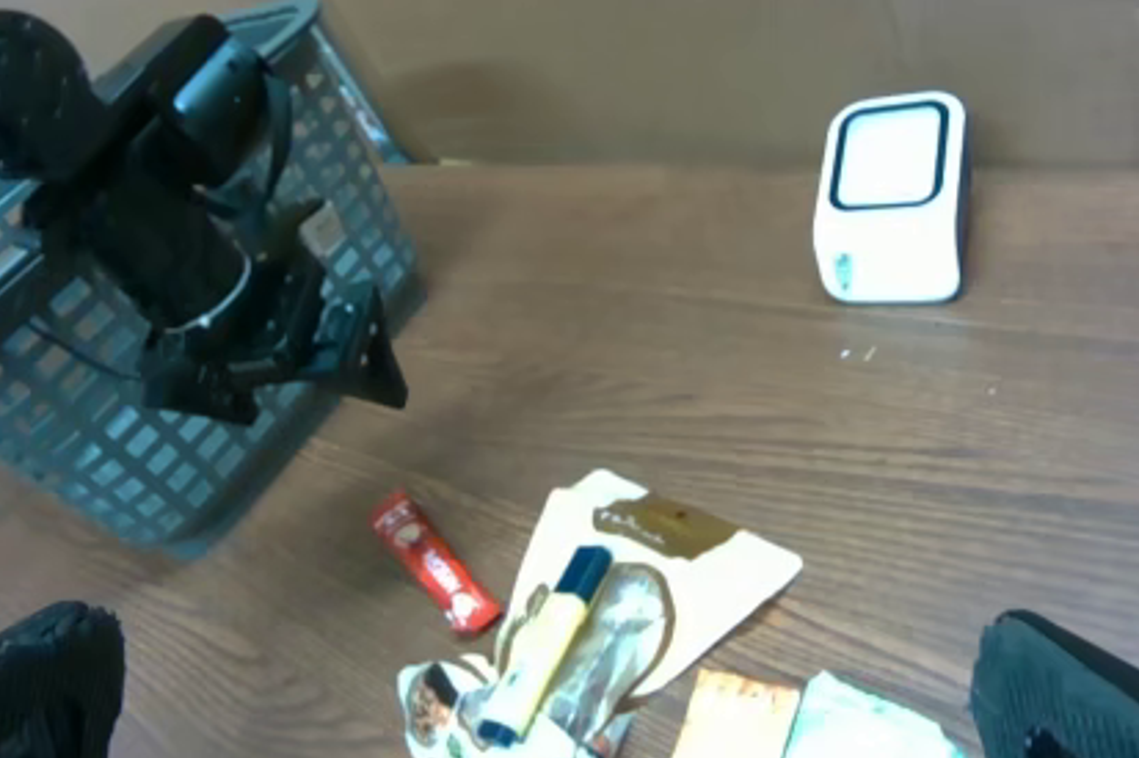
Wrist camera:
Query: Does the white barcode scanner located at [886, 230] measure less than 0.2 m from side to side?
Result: Yes
